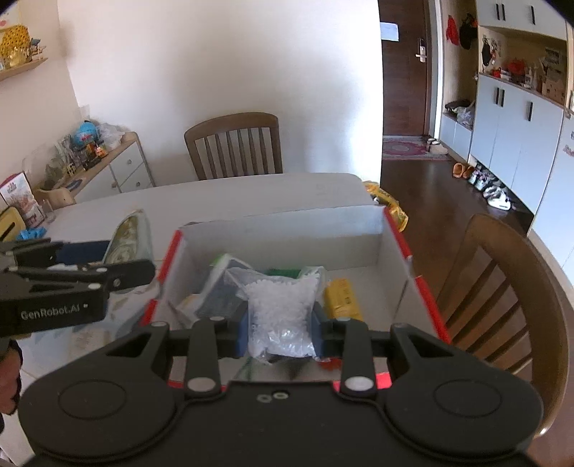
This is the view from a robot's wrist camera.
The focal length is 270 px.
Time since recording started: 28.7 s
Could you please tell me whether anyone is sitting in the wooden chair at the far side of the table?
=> No, it's empty.
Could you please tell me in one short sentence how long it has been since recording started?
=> It has been 28.7 s since recording started.
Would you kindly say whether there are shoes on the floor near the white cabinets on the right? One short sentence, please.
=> Yes, there are several shoes on the floor there.
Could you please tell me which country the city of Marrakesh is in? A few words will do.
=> It's in Morocco.
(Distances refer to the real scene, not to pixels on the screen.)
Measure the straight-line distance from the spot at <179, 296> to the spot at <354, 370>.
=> 28.2 centimeters
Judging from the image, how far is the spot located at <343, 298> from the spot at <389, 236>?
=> 9.4 centimeters
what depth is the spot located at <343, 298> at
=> 28.6 centimeters
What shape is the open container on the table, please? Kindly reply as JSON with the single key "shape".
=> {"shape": "rectangular"}
